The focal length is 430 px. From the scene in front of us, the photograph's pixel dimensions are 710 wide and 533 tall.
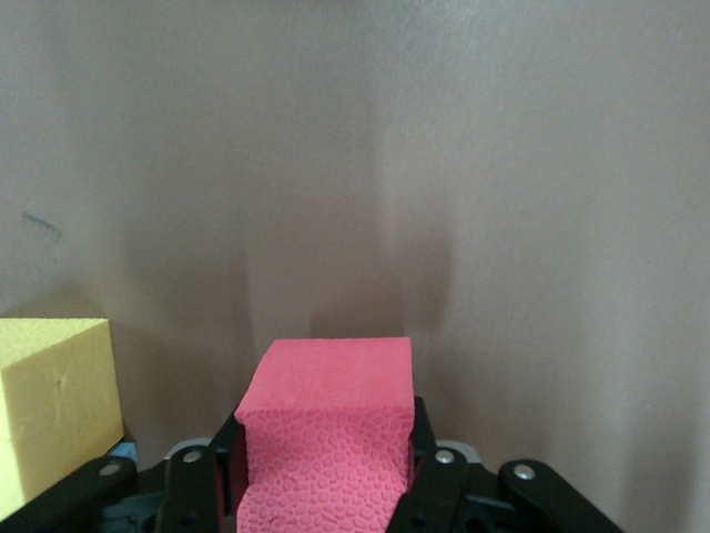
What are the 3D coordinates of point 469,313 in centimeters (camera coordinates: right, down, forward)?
(5.0, 1.9, 19.2)

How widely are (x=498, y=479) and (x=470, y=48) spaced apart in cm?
15.7

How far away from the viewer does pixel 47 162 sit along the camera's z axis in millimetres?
193

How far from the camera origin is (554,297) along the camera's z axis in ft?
0.62

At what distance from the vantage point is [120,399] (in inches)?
8.34

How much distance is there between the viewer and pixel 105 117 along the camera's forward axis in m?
0.19

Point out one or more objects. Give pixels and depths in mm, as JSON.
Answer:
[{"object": "yellow block", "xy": [51, 411], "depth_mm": 171}, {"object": "red block", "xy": [327, 378], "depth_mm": 141}]

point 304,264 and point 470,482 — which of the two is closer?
point 470,482

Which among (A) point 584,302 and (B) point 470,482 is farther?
(A) point 584,302

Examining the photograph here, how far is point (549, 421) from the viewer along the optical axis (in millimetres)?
199

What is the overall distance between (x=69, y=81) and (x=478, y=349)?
0.22m

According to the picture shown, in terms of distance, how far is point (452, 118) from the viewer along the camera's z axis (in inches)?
7.01

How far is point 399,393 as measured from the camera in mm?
131

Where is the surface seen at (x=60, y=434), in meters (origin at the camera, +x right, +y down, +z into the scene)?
(-0.123, 0.067, 0.175)

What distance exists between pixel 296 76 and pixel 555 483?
169mm

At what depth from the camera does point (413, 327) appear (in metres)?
0.20

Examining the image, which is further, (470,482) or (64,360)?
(64,360)

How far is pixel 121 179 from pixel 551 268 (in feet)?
0.64
